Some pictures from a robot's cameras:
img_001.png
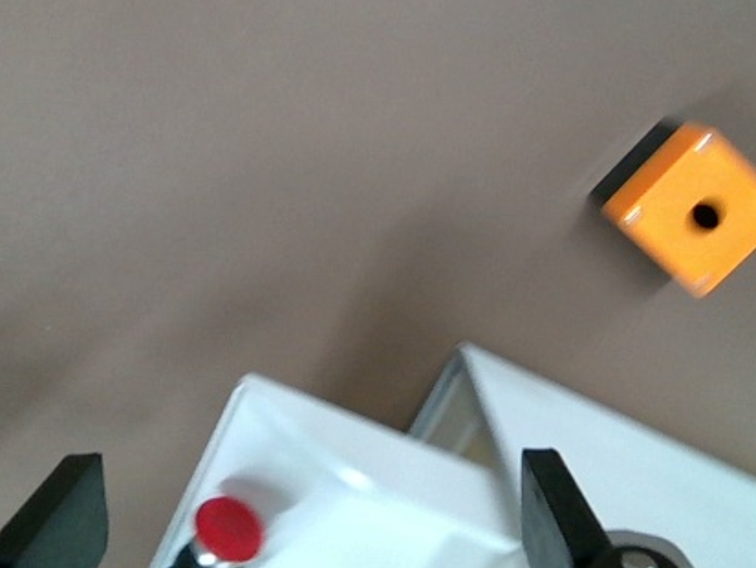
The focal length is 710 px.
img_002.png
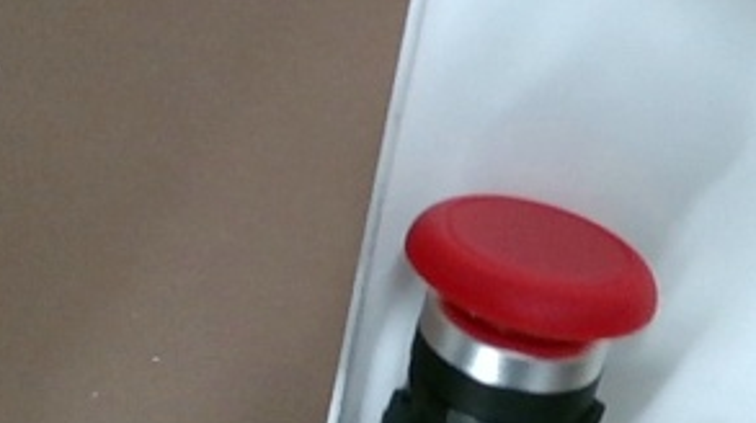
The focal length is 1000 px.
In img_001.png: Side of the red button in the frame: left.
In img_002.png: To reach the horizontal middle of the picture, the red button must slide left.
